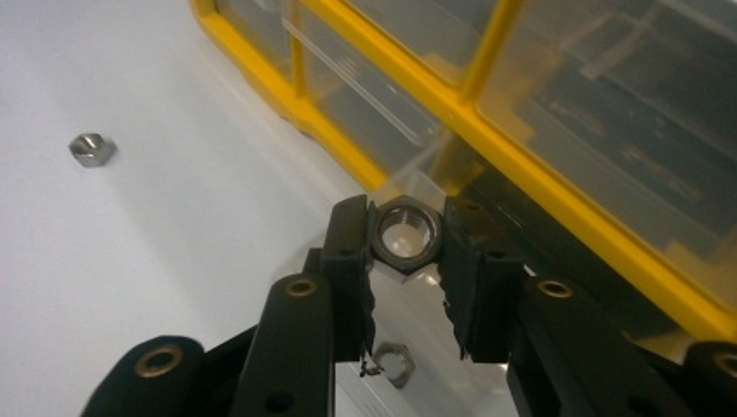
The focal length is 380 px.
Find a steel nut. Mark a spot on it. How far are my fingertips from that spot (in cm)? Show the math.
Where the fingertips would meet: at (397, 230), depth ≈ 11.2 cm
Steel nut: at (92, 150), depth ≈ 25.6 cm
Forward = object depth − fingertip depth = 25.6 − 11.2 = 14.4 cm
Right of the fingertips ≈ -19.7 cm
Down from the fingertips ≈ -4.6 cm
Distance = √(forward² + right² + down²) = √(14.4² + (-19.7)² + (-4.6)²) = 24.8 cm
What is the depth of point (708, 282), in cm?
12.1
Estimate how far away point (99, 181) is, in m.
0.26
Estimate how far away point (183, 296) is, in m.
0.23
